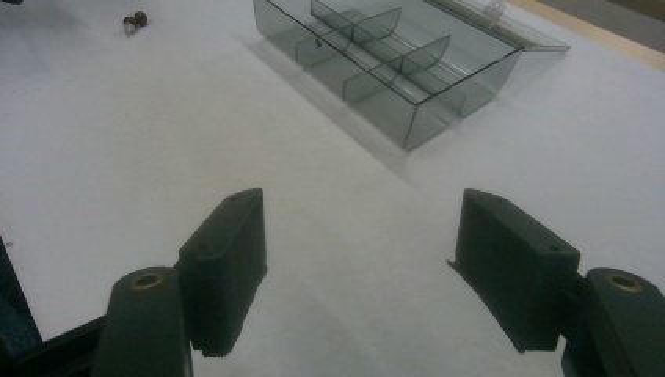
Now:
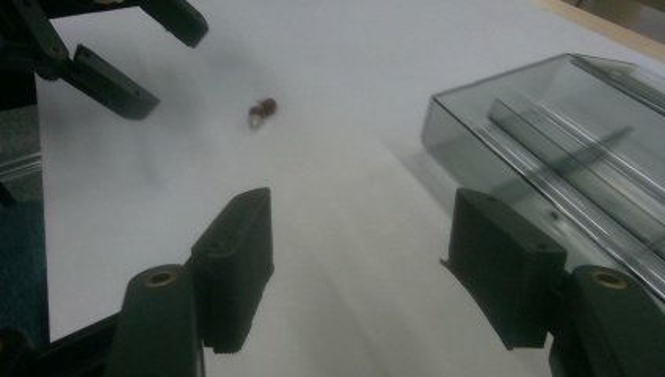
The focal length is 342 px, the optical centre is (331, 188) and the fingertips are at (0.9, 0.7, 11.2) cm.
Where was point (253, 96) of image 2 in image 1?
[126, 9]
